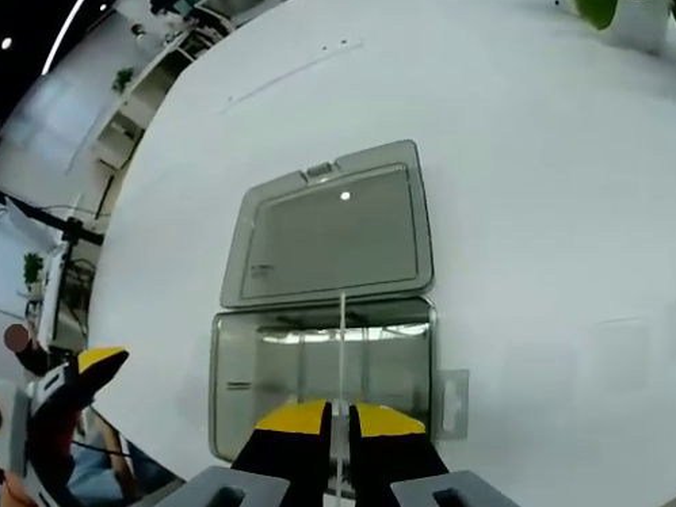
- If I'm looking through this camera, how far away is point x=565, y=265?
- I'd estimate 5.7 in.
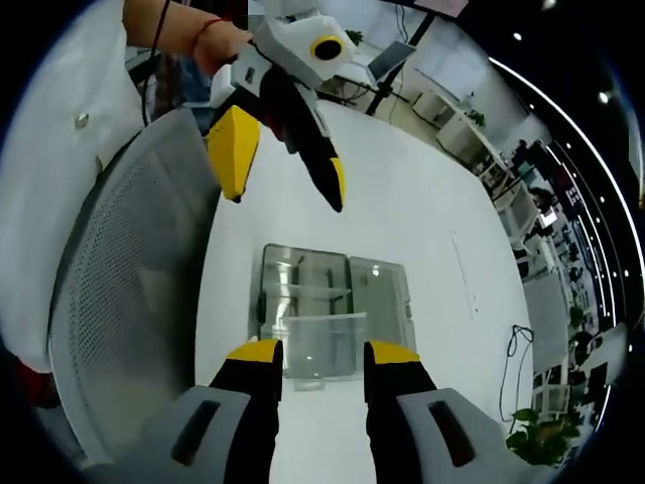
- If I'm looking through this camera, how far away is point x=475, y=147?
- I'd estimate 112.5 in.
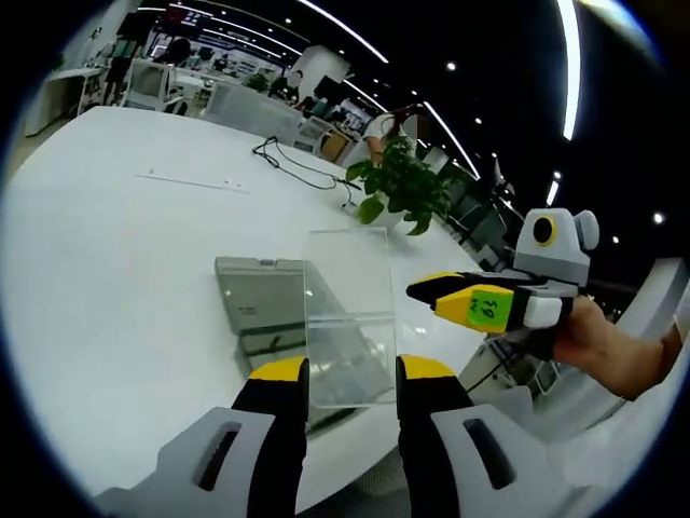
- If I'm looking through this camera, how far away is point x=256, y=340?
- I'd estimate 8.6 in.
